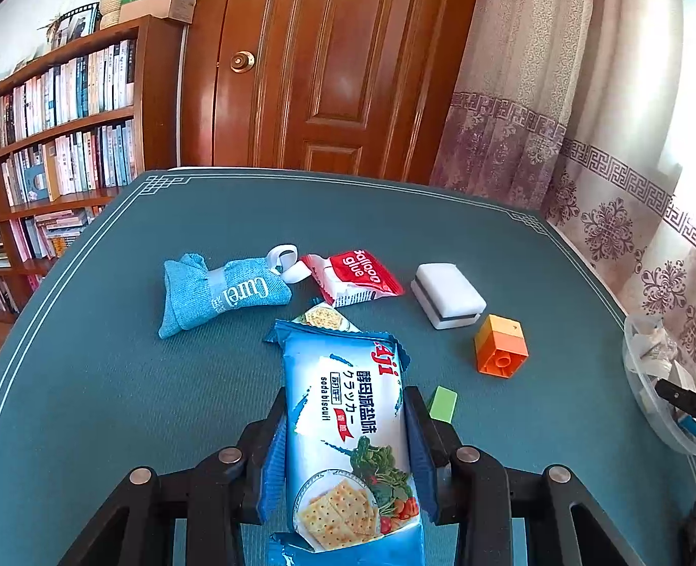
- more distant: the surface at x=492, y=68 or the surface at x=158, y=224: The surface at x=492, y=68.
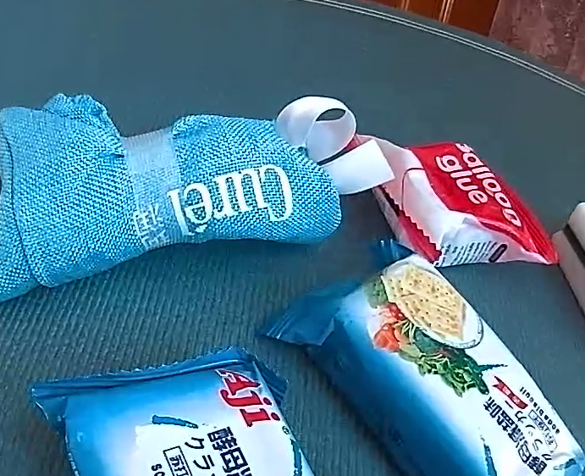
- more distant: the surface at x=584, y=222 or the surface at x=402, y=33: The surface at x=402, y=33.
